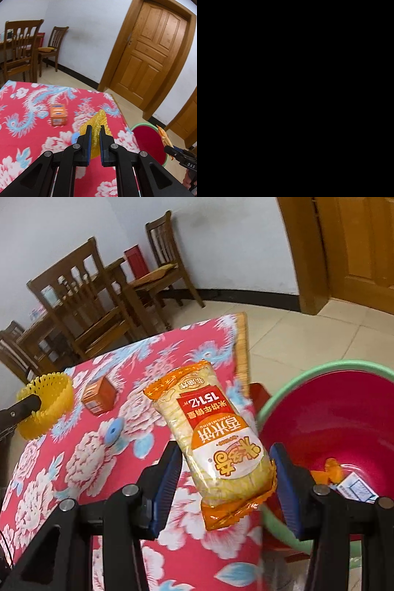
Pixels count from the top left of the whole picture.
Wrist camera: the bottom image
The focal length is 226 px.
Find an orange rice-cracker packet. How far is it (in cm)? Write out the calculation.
Location: (213, 429)
Opposite edges: (183, 456), (250, 426)
Size in the image = sqrt((250 - 183)**2 + (456 - 426)**2) = 73 px
Physical size ~ 3.8 cm
Distance from the camera = focal length * physical size / size in the image = 226 * 3.8 / 73 = 11.8 cm
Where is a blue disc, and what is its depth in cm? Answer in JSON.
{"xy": [114, 431], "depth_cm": 30.5}
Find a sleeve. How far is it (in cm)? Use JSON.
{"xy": [47, 403], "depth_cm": 18.8}
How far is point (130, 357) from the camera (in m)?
0.462
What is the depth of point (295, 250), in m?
1.049
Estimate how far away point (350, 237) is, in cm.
95.1
